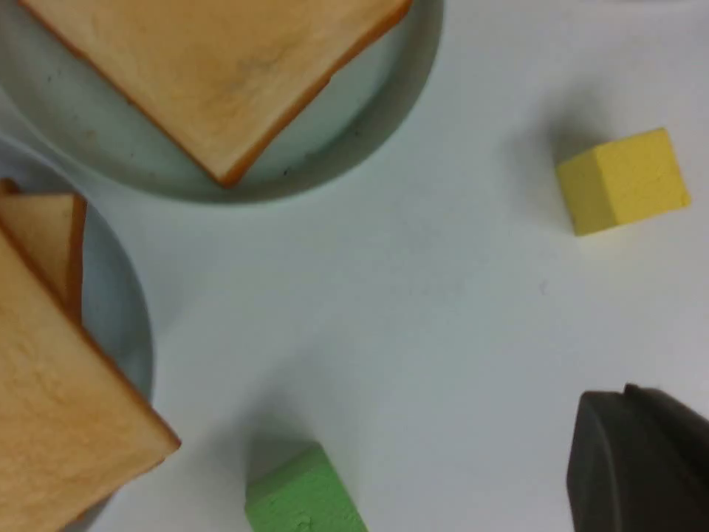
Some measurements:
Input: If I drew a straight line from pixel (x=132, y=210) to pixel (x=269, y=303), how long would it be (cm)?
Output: It comes to 7 centimeters.
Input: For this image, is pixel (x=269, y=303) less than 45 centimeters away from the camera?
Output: yes
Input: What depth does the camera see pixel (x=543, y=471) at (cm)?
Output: Maybe 29 centimeters.
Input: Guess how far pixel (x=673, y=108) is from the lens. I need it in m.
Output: 0.31 meters from the camera.
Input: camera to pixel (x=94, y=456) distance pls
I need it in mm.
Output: 212 millimeters.
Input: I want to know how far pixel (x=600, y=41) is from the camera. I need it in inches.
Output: Its depth is about 12 inches.
